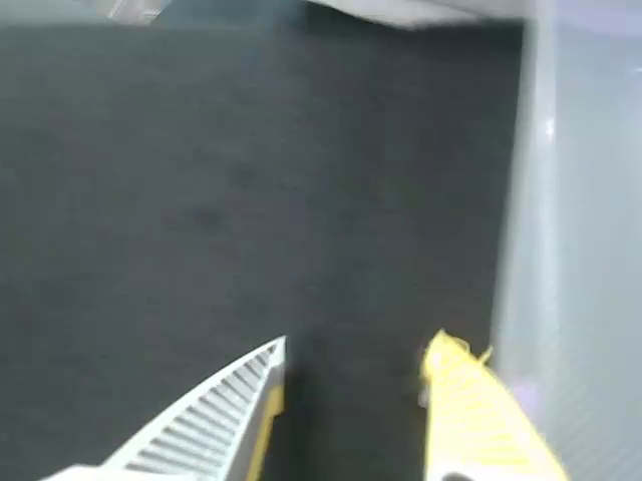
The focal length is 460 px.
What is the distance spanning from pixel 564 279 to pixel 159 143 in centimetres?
13.9

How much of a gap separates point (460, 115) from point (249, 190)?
7.5cm

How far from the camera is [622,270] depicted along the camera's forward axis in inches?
5.51

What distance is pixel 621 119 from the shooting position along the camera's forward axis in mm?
153

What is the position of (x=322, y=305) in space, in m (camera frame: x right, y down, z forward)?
(0.004, 0.021, 0.139)

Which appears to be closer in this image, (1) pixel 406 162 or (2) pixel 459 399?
(2) pixel 459 399

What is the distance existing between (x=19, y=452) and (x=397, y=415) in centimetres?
11.1

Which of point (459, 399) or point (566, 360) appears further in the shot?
point (566, 360)

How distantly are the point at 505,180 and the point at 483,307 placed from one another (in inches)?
1.65

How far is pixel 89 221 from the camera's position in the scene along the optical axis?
15.3 cm

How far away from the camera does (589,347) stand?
0.135m

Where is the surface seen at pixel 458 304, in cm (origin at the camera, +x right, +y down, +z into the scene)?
(4.4, 2.0, 13.6)

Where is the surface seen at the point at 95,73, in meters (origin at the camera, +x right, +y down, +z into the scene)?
(-0.079, -0.060, 0.169)

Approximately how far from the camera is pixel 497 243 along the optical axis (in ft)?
0.462

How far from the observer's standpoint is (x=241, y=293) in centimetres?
14.2

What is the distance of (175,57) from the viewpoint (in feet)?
0.551

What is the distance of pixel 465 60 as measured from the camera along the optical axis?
159 millimetres

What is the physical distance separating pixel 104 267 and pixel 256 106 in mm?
74

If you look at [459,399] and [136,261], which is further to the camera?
[136,261]

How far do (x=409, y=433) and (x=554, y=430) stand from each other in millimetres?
42

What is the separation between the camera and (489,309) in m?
0.135
